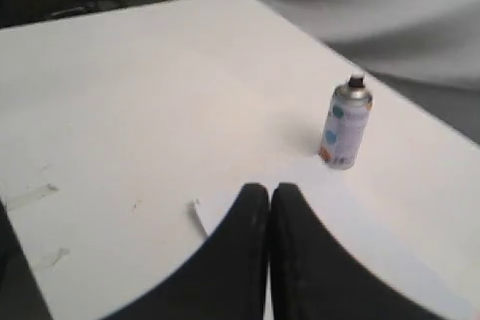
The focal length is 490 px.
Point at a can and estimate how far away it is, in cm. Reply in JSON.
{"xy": [350, 106], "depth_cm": 70.8}
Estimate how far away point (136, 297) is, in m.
0.561
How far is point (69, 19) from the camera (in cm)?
108.3
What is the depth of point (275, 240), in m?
0.097
